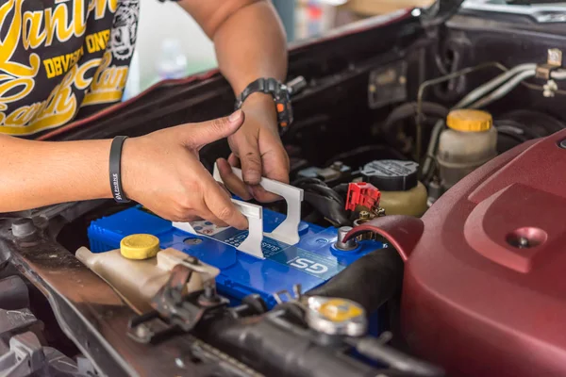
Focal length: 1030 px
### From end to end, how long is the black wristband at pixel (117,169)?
Roughly 6.3 centimeters

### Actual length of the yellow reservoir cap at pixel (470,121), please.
Roughly 5.5 centimeters

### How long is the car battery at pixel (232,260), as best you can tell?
Roughly 28.6 centimeters

